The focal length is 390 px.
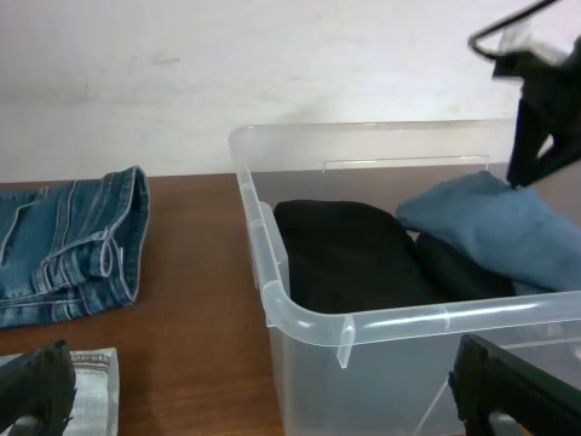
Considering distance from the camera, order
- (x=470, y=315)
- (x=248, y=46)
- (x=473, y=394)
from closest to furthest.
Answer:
(x=473, y=394) → (x=470, y=315) → (x=248, y=46)

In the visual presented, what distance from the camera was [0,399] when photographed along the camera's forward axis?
0.219ft

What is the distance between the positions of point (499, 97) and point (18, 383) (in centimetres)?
75.3

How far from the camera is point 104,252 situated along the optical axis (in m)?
0.330

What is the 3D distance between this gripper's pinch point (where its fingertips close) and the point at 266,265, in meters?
0.094

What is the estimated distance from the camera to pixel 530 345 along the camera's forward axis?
0.653ft

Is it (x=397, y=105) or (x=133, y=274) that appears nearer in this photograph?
(x=133, y=274)

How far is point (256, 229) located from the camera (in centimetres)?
21.6

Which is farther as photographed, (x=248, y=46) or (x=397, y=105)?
(x=397, y=105)

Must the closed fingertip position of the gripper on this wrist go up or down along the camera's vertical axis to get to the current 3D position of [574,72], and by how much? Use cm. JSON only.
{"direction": "up", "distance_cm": 13.6}

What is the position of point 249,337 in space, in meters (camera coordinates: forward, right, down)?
(0.332, -0.035, 0.101)

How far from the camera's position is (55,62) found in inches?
20.06

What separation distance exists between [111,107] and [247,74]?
0.202m

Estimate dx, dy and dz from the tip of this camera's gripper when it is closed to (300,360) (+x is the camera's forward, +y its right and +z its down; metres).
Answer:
(0.087, 0.011, 0.032)

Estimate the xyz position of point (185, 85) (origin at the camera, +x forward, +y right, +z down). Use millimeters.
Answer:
(559, -152, -191)

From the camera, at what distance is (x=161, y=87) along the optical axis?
1.817 ft

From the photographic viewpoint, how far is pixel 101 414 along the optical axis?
23.5 centimetres

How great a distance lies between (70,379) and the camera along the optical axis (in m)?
0.092

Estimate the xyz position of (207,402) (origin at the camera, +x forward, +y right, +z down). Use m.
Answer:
(0.277, -0.060, 0.132)

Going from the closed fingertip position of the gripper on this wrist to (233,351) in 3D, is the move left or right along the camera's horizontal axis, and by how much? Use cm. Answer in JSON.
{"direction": "left", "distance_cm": 4.1}

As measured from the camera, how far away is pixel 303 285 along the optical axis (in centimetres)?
31.5

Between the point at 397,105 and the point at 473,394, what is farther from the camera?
the point at 397,105

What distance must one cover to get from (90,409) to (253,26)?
495 mm

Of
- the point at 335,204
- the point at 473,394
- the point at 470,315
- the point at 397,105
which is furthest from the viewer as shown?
the point at 397,105

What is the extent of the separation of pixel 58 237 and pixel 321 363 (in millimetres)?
287

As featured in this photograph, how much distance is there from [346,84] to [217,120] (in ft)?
0.674

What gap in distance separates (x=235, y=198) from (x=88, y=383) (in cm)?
34.6
